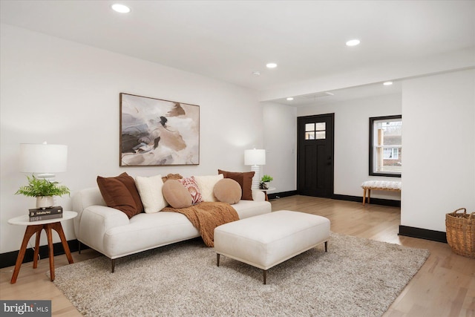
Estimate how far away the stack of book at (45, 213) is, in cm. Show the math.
Edge pixels: (28, 215), (62, 211)
Actual span ≈ 31.5 cm
Span in the image = √((62 − 28)² + (215 − 211)²) = 34 px
Focal length ≈ 290 px
Depth = focal length × actual span / span in the image = 290 × 31.5 / 34 = 268.7 cm
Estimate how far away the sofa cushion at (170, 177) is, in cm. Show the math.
Edge pixels: (162, 180), (182, 176)
Actual span ≈ 28.5 cm
Span in the image = √((182 − 162)² + (180 − 176)²) = 20 px
Depth = focal length × actual span / span in the image = 290 × 28.5 / 20 = 413.2 cm
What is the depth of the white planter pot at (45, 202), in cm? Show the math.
Edge pixels: (35, 202), (54, 201)
Actual span ≈ 17.3 cm
Span in the image = √((54 − 35)² + (202 − 201)²) = 19 px
Depth = focal length × actual span / span in the image = 290 × 17.3 / 19 = 264.1 cm
